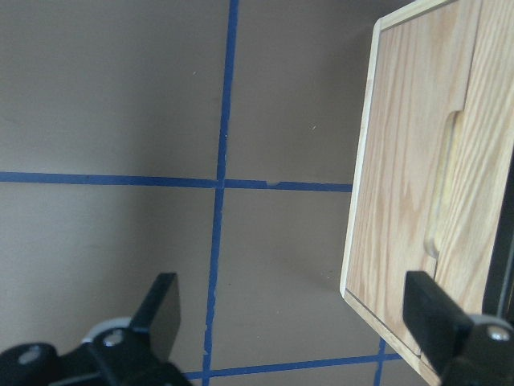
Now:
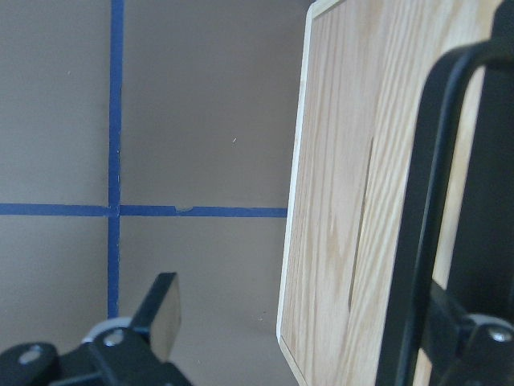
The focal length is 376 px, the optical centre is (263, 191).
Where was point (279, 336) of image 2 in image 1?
[344, 290]
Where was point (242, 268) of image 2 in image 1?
[316, 234]
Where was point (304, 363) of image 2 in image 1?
[375, 303]
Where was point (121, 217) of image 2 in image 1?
[225, 189]
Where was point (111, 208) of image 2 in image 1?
[218, 182]
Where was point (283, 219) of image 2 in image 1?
[349, 193]
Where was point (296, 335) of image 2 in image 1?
[366, 284]
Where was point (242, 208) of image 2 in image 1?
[317, 183]
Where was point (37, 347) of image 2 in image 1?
on the gripper
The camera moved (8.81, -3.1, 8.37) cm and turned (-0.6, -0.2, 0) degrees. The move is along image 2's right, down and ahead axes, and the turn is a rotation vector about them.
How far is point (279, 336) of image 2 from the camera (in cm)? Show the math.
In image 1: (344, 290)
Lens distortion: small
Without the rotation = (344, 290) rotated by (0.6, 0.2, 0) degrees = (345, 286)
Disparity in x = 345 − 279 = 66 px
Pixels from centre = 345 − 263 = 82 px
Depth = (focal length × move right − pixels from centre × move ahead) / disparity = (376 × 8.81 − 82 × 8.37) / 66 = (3312.56 − 686.34) / 66 = 2626.22 / 66 = 39.8 cm
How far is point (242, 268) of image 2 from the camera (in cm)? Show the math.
In image 1: (316, 234)
Lens distortion: small
Without the rotation = (316, 234) rotated by (0.6, 0.2, 0) degrees = (317, 230)
Disparity in x = 317 − 242 = 75 px
Pixels from centre = 317 − 263 = 54 px
Depth = (focal length × move right − pixels from centre × move ahead) / disparity = (376 × 8.81 − 54 × 8.37) / 75 = (3312.56 − 451.98) / 75 = 2860.58 / 75 = 38.1 cm
